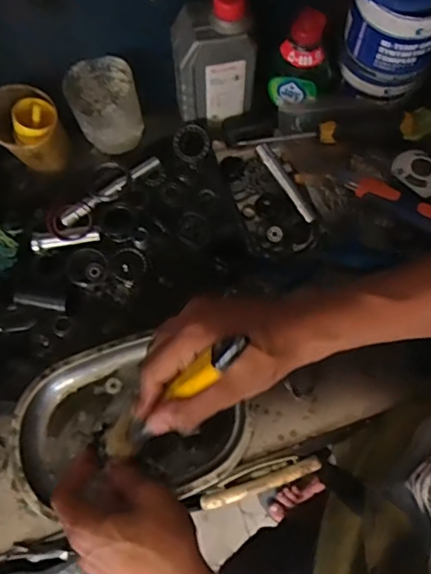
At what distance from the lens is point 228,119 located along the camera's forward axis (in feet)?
2.028

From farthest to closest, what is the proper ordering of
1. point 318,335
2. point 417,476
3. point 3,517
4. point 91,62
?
point 91,62 > point 3,517 > point 318,335 > point 417,476

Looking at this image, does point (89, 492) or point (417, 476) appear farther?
point (89, 492)

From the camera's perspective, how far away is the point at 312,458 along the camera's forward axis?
61.0cm

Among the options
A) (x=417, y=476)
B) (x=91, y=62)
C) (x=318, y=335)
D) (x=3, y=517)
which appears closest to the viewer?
(x=417, y=476)

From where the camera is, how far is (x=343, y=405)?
0.531 metres

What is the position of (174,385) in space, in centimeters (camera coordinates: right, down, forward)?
(-2.9, 7.1, 39.5)

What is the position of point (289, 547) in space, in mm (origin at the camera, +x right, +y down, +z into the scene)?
(109, 384, 804)

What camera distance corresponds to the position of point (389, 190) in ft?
1.862

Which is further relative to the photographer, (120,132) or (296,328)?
(120,132)

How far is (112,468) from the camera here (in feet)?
1.446

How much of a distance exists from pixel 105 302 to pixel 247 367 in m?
0.244

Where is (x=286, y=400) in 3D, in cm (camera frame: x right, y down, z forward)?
(7.1, 11.2, 53.7)

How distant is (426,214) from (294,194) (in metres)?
0.143

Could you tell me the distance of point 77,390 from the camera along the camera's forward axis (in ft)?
1.785

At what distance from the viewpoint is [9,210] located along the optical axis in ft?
1.884

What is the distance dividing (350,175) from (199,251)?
190mm

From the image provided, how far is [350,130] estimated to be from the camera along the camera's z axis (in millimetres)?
614

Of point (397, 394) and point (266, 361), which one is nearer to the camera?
point (266, 361)

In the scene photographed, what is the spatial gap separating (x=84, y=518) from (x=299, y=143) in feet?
1.454

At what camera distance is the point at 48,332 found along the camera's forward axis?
567 millimetres

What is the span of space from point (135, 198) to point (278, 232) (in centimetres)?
16.2

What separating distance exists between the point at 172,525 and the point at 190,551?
2.2cm
